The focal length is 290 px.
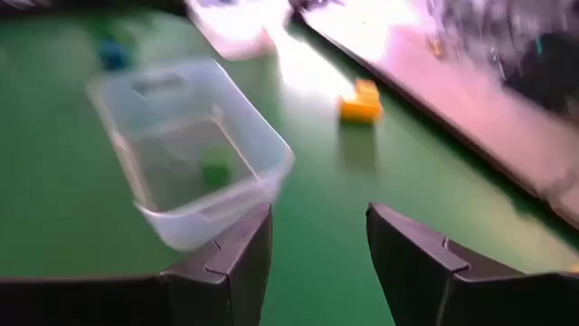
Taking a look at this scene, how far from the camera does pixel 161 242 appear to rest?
286 mm

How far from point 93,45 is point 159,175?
0.311 meters

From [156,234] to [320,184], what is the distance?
0.189 m

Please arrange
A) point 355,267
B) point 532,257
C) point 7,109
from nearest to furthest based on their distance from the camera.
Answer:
point 355,267 → point 532,257 → point 7,109

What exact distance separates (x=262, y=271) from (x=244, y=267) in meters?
0.020

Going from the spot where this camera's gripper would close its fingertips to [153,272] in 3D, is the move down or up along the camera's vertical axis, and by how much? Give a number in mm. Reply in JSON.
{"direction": "down", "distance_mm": 79}

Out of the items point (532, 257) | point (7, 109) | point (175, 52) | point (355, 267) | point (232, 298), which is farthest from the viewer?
point (175, 52)

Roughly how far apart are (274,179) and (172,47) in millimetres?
386

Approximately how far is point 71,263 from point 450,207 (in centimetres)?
41.1

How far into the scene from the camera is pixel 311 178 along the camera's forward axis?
0.367 m

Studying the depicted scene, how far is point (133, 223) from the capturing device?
0.295 meters

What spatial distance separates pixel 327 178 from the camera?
0.371 meters

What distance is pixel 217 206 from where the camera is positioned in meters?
0.253

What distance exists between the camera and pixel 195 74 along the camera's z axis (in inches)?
14.30

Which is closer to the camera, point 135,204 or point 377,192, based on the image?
point 135,204

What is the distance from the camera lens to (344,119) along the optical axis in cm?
45.1

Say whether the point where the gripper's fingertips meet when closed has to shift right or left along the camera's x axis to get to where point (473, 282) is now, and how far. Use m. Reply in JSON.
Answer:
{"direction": "right", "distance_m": 0.021}

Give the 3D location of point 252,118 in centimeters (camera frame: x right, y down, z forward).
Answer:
(-4.6, -5.0, 31.6)

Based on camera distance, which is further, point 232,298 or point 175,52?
point 175,52

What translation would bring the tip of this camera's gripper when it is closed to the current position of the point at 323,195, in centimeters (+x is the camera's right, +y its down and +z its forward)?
(2.2, 1.8, 24.5)

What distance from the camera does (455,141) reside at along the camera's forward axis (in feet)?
1.503

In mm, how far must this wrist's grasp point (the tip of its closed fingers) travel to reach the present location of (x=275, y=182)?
161

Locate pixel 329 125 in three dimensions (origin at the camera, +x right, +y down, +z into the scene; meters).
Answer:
(0.050, -0.058, 0.439)

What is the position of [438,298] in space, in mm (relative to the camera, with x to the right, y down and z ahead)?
(30, 28, 62)

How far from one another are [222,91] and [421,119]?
32.0 centimetres

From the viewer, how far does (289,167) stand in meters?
0.374
